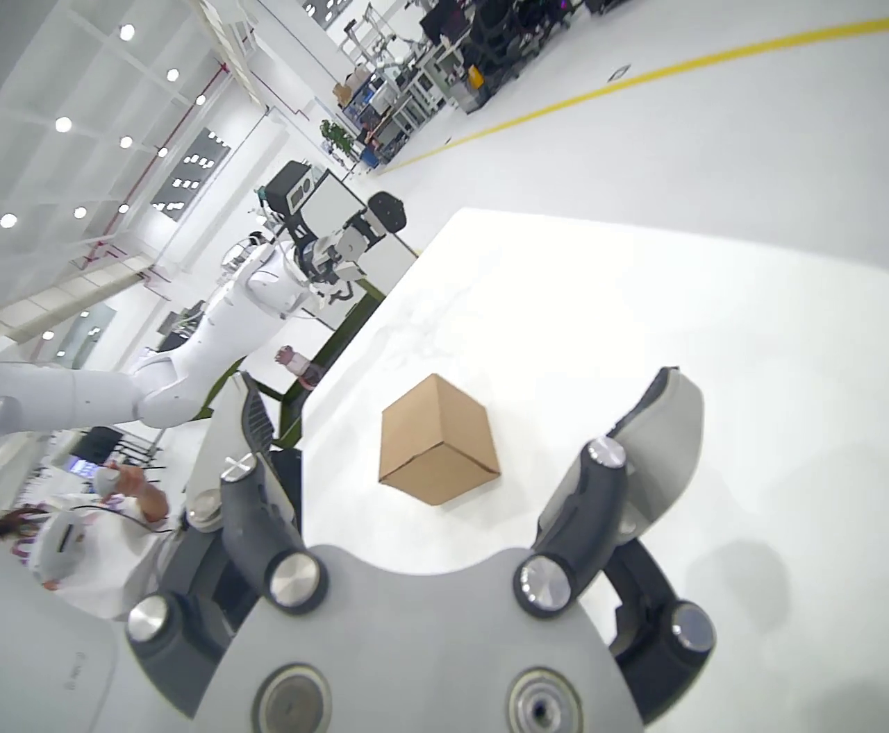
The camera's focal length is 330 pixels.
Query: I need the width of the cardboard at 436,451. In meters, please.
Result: ~0.118 meters.
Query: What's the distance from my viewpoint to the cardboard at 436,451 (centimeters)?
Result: ~27.2 centimeters.
